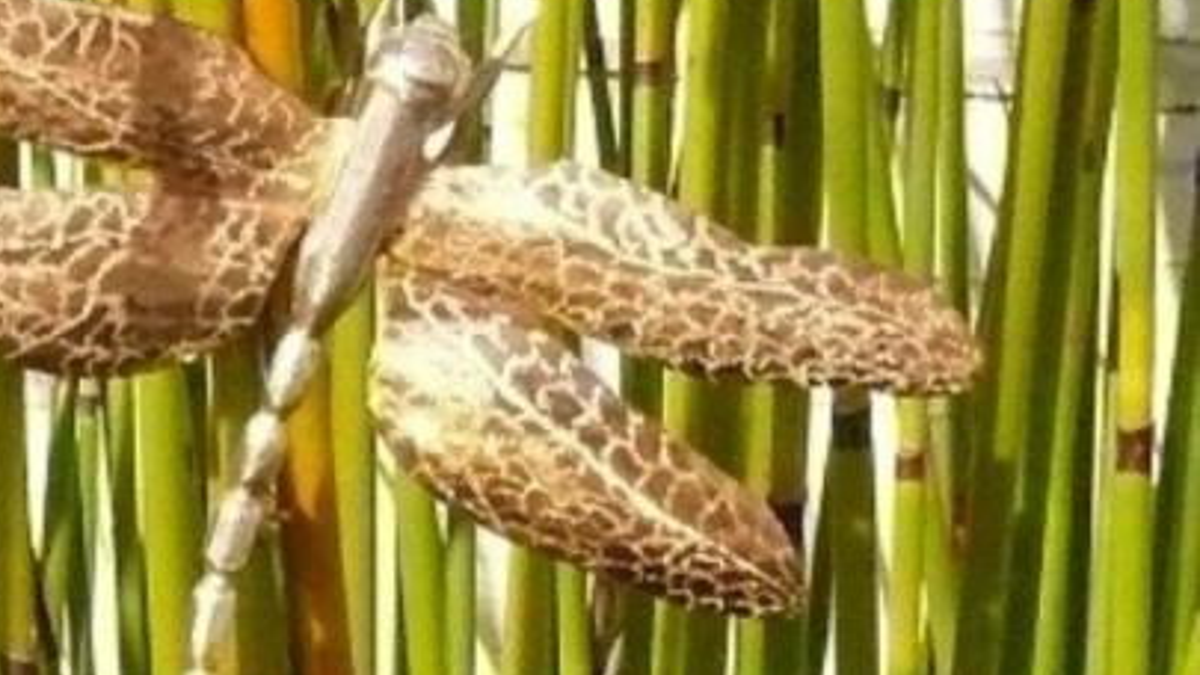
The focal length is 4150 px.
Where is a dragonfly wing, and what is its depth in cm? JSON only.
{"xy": [682, 282], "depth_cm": 61.0}
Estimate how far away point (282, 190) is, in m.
0.62
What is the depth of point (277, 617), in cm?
63.1
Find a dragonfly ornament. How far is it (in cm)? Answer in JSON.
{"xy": [318, 250], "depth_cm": 61.4}
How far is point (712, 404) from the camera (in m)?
0.75
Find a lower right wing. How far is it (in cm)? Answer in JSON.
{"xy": [564, 457], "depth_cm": 60.1}
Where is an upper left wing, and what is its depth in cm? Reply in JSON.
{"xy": [51, 57], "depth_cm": 60.6}
